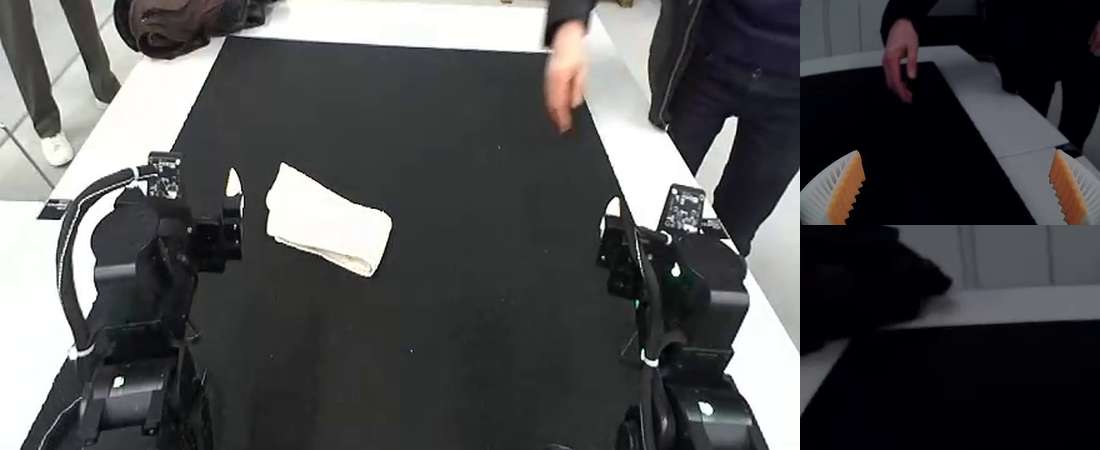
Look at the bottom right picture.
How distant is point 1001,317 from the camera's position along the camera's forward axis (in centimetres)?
97.4

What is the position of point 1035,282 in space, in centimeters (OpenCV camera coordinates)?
(52.8, -34.9, 362.8)

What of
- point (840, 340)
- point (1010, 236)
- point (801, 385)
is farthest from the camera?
point (1010, 236)

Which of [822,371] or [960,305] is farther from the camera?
[960,305]

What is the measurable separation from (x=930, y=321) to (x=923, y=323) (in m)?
0.012

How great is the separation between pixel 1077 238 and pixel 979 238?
1.972ft

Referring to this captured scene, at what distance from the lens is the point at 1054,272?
360.1cm

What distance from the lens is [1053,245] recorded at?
11.620ft

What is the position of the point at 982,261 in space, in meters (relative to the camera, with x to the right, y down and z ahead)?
(0.202, -0.469, 3.615)

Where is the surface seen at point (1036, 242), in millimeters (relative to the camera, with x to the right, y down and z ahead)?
(527, -589, 3542)

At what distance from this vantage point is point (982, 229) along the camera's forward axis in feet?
11.634

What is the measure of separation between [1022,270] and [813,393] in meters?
2.973

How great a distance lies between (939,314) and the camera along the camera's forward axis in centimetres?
102.0

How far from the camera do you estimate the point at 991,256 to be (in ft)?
11.802

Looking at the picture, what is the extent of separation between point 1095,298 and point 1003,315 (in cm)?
18.9

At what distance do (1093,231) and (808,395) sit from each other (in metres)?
3.034

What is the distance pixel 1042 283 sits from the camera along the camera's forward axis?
3.629 m

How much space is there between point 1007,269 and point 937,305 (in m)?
2.593

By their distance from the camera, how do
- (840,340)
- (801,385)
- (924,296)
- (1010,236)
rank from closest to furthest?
(801,385) → (840,340) → (924,296) → (1010,236)

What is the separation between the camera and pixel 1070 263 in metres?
3.567

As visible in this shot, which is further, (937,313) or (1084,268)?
(1084,268)

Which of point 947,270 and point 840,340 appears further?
point 947,270

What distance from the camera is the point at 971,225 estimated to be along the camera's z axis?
3.541 metres
